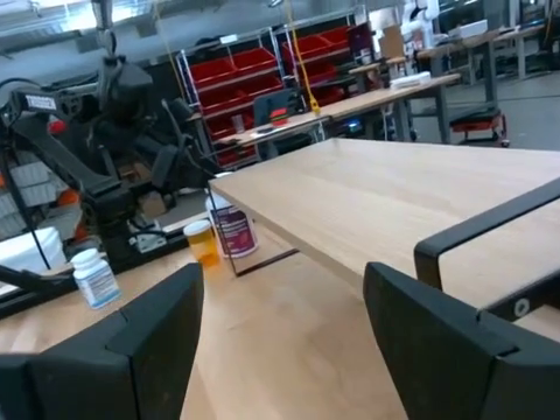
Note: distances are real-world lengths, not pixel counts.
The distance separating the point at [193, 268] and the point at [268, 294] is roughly thirty-nine centimetres.
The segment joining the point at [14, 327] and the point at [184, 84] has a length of three hundred eighty-five centimetres.
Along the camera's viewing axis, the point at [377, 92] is three hundred ten centimetres out.
